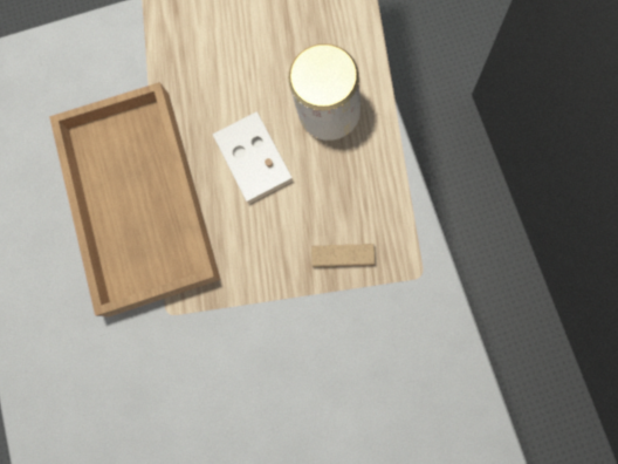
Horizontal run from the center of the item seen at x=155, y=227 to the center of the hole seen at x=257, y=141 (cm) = 15.2
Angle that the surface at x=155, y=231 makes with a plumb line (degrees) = 90
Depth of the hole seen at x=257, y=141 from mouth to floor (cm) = 1.3
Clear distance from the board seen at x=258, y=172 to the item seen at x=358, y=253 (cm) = 7.9
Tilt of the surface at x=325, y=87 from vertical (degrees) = 90
